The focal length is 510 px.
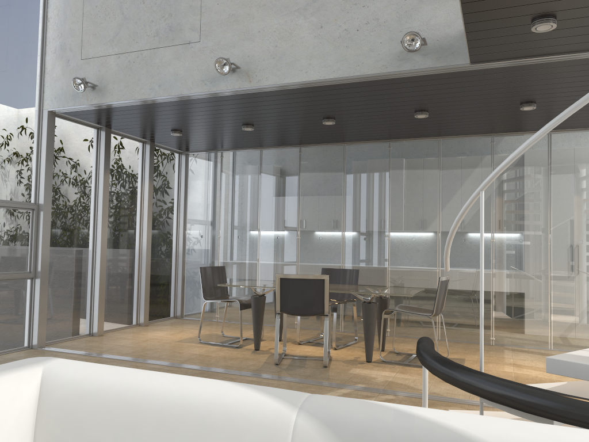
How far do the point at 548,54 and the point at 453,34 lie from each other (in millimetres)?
740

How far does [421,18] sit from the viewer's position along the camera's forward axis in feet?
14.0

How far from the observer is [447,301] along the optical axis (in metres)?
6.72

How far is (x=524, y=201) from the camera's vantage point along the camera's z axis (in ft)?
21.1

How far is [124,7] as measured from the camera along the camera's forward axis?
215 inches

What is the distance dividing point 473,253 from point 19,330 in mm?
5479

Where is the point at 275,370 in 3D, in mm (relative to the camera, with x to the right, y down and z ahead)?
(-180, 1444, 4914)

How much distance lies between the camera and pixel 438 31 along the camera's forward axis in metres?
4.20

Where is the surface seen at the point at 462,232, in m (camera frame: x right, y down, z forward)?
(2.20, 0.15, 6.68)

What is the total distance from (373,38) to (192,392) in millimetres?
3579

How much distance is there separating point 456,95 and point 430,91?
318 millimetres

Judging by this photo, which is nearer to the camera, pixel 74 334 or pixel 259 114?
pixel 259 114

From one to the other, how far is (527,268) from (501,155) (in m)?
1.47

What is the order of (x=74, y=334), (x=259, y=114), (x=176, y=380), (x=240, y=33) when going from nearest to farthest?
(x=176, y=380)
(x=240, y=33)
(x=259, y=114)
(x=74, y=334)

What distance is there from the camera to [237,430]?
1618 mm

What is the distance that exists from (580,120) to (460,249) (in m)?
2.06

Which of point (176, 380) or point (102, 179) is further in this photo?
point (102, 179)

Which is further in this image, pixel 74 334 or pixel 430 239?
pixel 430 239

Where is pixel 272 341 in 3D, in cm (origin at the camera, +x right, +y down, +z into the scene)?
(-28, 152, 642)

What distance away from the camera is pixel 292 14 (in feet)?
15.5

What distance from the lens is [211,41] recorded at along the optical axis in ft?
16.5

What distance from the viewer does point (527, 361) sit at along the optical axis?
5.59m

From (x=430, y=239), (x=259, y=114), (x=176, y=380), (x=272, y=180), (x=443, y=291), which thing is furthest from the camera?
(x=272, y=180)
